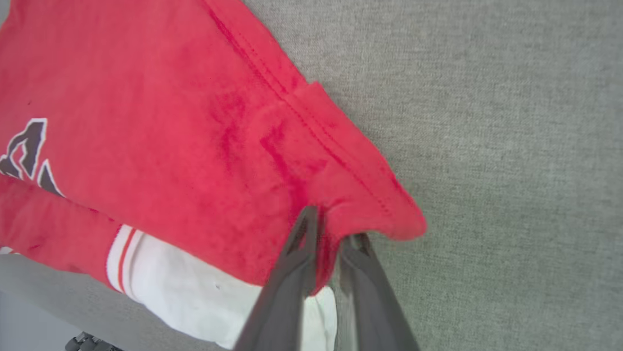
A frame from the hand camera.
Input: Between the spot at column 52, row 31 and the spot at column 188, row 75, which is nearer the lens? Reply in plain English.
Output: The spot at column 188, row 75, by the look of it.
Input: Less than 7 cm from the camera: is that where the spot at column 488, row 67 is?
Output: No.
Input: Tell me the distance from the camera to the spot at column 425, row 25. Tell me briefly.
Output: 12.7 cm.
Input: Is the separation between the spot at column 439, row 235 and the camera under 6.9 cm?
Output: No.
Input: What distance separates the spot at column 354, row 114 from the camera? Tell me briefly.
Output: Close to 13.7 cm.
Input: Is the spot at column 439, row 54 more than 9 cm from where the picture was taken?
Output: Yes.
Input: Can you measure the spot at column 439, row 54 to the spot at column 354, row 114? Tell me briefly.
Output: It comes to 4.9 cm.
